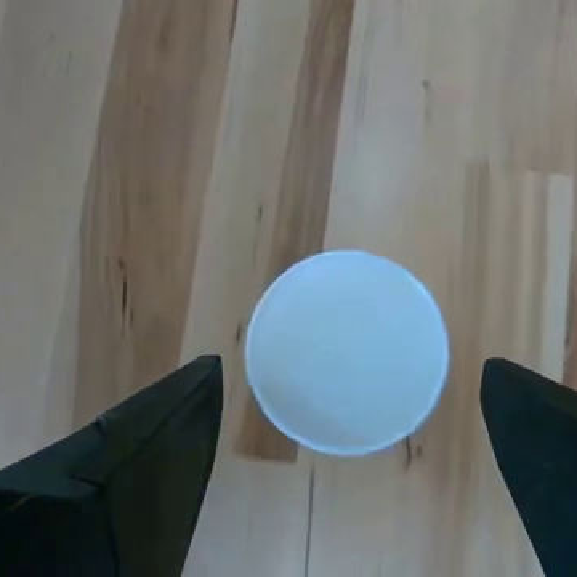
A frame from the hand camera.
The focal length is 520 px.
how far do the fingers have to go forward to get to the white cap located at (347, 343)
Answer:
roughly 0.6 cm
what in-plane offset gets the end effector aligned with the white cap located at (347, 343) in the wrist cam view
Answer:
left by 0.3 cm / up by 0.6 cm
